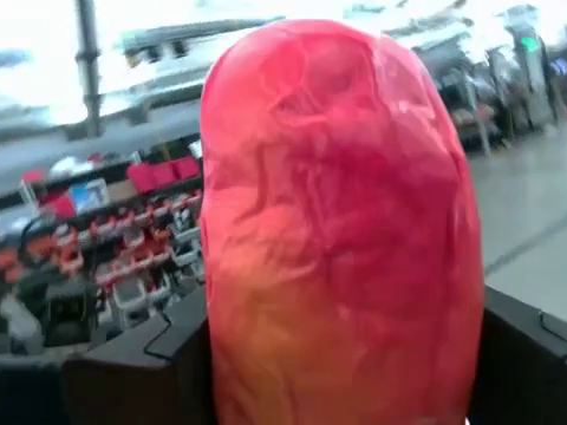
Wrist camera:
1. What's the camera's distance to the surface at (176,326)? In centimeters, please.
~6.8 centimeters
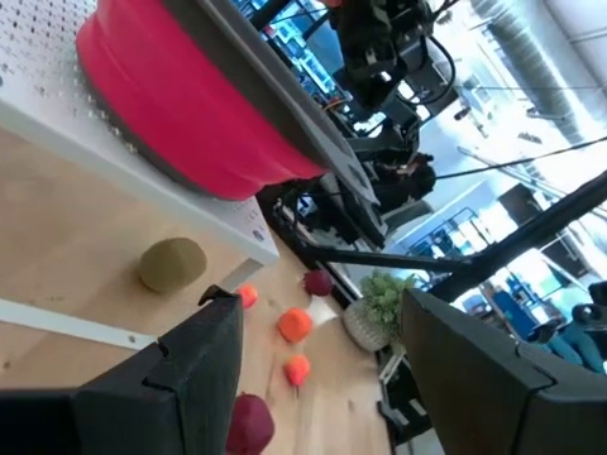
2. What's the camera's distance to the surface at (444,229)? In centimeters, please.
~468.2 centimeters
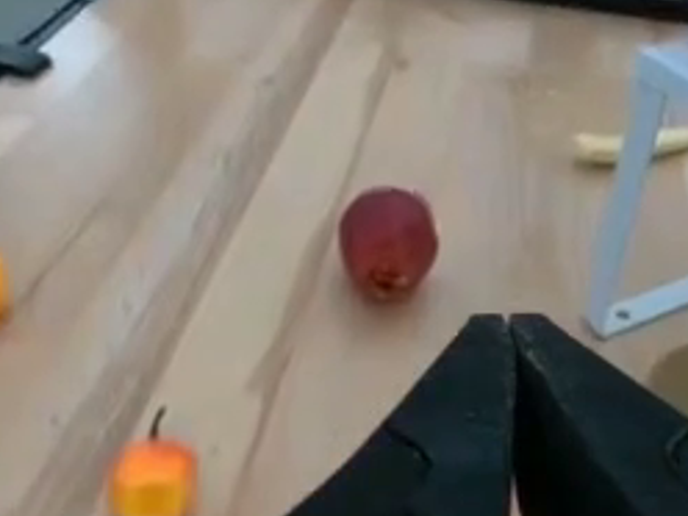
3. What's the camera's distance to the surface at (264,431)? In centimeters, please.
~34.9 centimeters
